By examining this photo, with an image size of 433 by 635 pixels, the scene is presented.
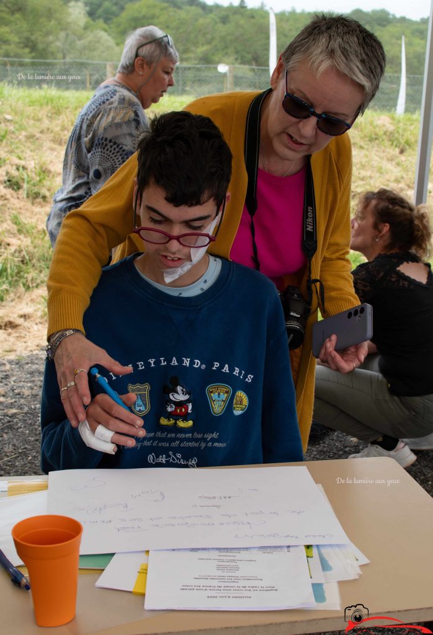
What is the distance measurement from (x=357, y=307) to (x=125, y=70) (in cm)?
198

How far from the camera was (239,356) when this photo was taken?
1632 millimetres

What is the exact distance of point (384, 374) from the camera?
11.0 feet

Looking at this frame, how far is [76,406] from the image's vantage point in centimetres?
127

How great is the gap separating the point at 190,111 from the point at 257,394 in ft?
2.59

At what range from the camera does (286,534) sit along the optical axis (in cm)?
115

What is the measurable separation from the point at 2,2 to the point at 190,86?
2.34m

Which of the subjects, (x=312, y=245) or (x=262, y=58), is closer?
(x=312, y=245)

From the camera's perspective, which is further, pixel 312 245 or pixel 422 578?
pixel 312 245

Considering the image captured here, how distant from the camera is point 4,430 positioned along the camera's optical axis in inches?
151

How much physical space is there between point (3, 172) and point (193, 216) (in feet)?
23.0

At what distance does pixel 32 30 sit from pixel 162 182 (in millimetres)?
6138

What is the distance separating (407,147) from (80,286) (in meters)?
8.45

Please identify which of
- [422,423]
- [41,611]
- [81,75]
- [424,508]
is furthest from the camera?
[81,75]

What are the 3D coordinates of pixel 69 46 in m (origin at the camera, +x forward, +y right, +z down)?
(7.10, -1.59, -2.94)

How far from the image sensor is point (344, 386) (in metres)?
3.43

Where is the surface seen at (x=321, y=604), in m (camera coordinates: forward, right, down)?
(1.01, 0.16, 0.44)

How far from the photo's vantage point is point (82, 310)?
150 centimetres

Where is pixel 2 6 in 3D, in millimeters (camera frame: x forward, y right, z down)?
(6406, -2094, -3048)

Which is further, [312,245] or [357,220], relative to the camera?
[357,220]

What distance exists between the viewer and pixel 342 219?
6.64 ft

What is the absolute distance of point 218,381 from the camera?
1.58 m

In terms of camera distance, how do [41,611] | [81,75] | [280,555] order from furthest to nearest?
[81,75] > [280,555] > [41,611]
